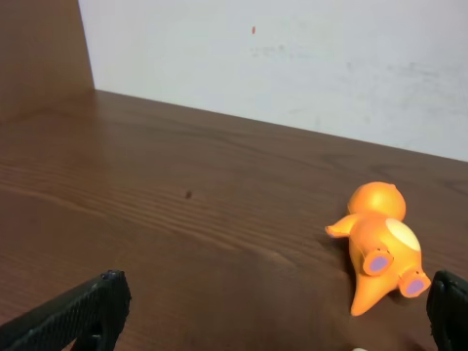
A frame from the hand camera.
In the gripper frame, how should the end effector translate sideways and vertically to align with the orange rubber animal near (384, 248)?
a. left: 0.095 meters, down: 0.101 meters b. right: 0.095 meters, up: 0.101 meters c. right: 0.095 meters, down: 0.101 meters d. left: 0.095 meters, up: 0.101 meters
c
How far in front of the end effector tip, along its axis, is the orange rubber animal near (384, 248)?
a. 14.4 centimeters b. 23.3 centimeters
a
